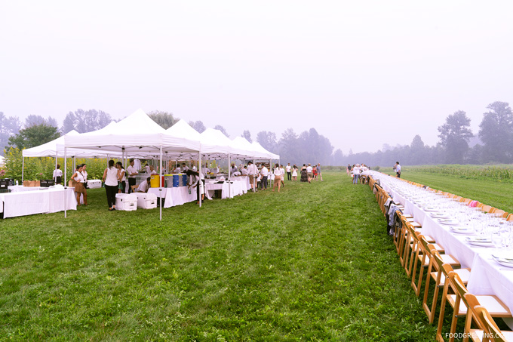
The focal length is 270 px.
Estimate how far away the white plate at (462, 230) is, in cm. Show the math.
Edge pixels: (450, 228), (475, 232)
Real size ~ 31.7 cm
Size in pixels = sqrt((475 - 450)**2 + (232 - 228)**2) = 25 px
Distance from the camera = focal length * real size / size in pixels = 270 * 31.7 / 25 = 342.4 cm
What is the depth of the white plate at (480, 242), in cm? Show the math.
Edge pixels: (467, 240), (493, 243)
Real size ~ 28.6 cm
Size in pixels = sqrt((493 - 467)**2 + (243 - 240)**2) = 26 px
Distance from the camera = focal length * real size / size in pixels = 270 * 28.6 / 26 = 297.0 cm
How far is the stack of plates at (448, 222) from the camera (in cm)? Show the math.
Edge pixels: (438, 221), (459, 222)
Real size ~ 30.4 cm
Size in pixels = sqrt((459 - 438)**2 + (222 - 221)**2) = 21 px
Distance from the camera = focal length * real size / size in pixels = 270 * 30.4 / 21 = 390.9 cm
